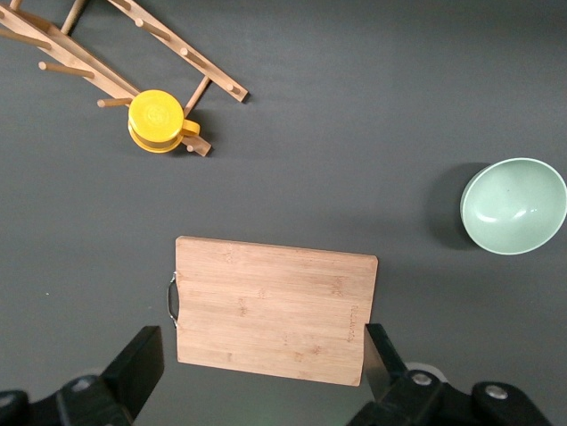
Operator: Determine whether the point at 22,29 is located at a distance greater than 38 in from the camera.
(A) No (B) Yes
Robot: A
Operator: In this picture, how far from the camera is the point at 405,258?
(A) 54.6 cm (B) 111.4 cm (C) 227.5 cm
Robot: A
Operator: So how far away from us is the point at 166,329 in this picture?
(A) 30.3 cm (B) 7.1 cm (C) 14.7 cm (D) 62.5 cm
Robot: D
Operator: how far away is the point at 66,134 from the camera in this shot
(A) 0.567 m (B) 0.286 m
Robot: A
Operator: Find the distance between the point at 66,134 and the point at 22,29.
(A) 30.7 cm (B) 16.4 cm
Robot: B
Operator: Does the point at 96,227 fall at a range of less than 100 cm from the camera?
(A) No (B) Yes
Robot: B
